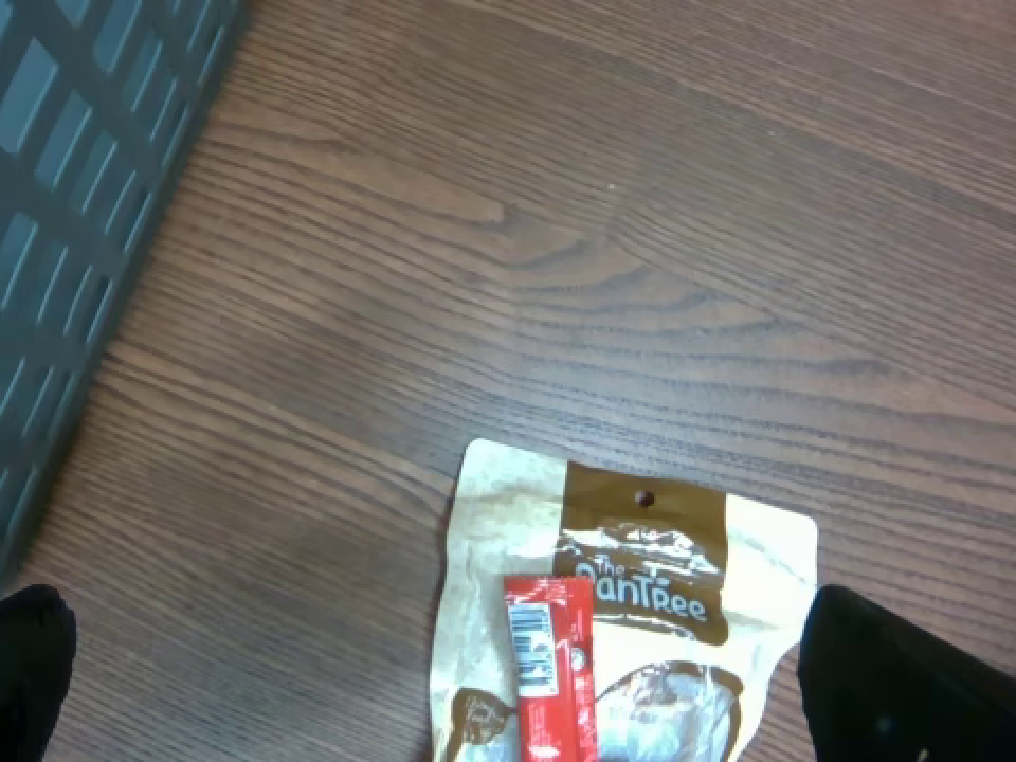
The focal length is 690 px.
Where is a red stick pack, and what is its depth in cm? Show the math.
Pixel: (547, 600)
Edge pixels: (517, 670), (591, 668)
Size in the image = √((591 - 517)² + (670 - 668)²) = 74 px
Real size ≈ 2.8 cm
Depth = focal length · real size / size in the image = 690 · 2.8 / 74 = 26.1 cm
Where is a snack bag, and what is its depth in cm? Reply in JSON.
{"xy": [693, 557], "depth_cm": 27.7}
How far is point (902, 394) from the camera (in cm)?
30.6
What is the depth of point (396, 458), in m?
0.295
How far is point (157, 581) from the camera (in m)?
0.286
